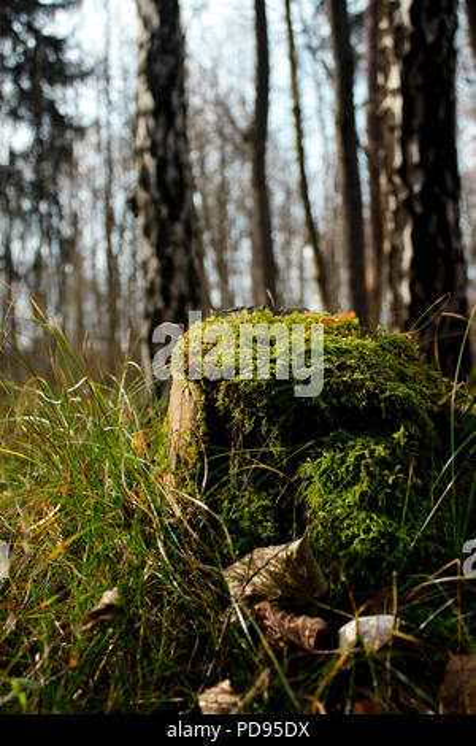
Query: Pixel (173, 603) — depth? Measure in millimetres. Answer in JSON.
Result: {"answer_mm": 653}
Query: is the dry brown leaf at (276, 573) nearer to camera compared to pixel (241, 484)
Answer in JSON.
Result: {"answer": true}
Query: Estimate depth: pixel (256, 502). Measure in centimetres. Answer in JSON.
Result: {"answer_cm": 70.3}
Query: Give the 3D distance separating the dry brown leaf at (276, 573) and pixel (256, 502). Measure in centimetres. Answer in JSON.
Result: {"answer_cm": 9.5}
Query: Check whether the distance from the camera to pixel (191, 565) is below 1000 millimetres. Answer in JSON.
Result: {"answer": true}
